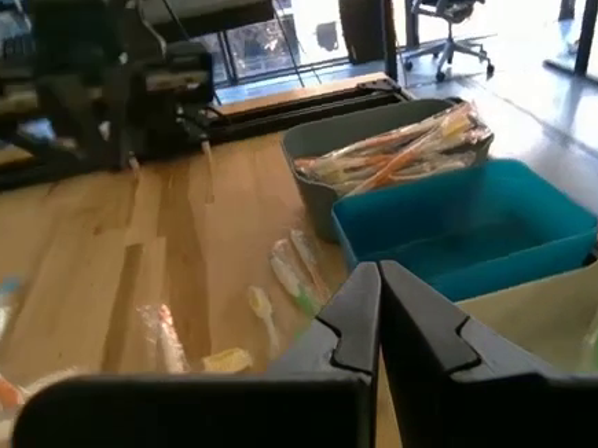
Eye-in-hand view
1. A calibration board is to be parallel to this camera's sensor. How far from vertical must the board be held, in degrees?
36
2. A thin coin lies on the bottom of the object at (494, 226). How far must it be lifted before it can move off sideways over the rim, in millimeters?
68
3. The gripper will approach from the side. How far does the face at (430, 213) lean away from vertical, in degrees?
9
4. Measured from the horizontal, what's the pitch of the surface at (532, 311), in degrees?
84
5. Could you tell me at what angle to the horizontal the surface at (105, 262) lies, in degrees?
0
